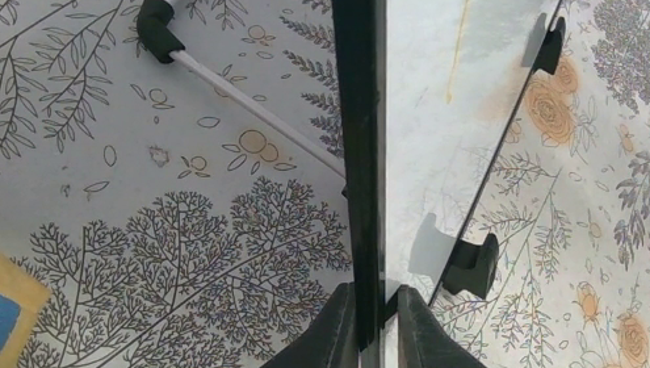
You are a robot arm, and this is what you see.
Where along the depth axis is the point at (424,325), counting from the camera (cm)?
10.7 cm.
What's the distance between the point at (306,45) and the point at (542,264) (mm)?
159 mm.
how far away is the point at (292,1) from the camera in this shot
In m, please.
0.265 m.
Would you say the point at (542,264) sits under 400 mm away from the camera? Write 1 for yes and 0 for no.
1
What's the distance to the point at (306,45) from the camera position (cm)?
25.9 cm.
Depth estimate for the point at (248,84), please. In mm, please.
236 mm.
